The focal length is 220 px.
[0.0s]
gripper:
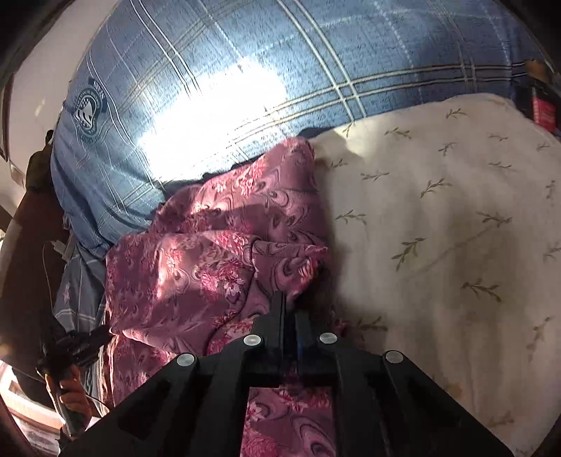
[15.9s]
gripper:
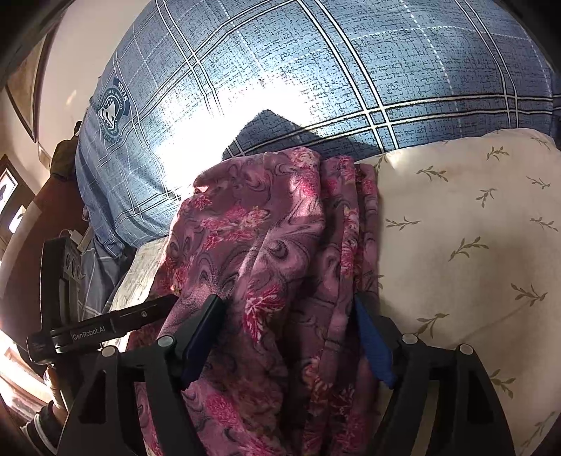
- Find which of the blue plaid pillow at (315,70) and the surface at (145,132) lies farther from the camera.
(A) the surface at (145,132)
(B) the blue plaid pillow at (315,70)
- (A)
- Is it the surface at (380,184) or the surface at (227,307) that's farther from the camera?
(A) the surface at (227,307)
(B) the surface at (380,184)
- (B)
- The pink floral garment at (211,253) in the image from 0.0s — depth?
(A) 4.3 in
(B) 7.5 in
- (B)
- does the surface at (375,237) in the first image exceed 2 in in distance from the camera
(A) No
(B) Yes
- (B)
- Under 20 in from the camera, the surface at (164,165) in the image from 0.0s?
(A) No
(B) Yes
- (B)
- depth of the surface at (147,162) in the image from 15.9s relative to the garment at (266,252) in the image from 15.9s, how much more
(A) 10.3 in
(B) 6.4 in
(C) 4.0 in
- (B)
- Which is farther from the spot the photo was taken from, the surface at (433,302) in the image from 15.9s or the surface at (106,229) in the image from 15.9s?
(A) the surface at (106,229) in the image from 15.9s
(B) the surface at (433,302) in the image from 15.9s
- (A)
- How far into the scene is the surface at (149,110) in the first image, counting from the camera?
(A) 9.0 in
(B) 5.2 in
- (A)
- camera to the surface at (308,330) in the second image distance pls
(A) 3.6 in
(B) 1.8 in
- (A)
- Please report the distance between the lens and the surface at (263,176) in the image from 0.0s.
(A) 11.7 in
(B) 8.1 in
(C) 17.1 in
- (B)
